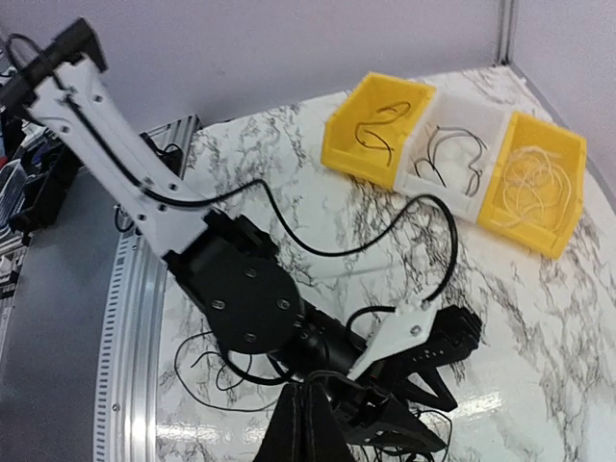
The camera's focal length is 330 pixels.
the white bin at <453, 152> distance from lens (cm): 47
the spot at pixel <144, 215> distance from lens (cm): 24
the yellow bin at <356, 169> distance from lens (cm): 46
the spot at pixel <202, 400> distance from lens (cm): 37
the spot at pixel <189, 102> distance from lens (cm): 69
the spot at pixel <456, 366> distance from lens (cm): 32
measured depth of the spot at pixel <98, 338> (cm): 46
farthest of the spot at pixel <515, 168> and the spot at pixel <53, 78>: spot at pixel <515, 168>
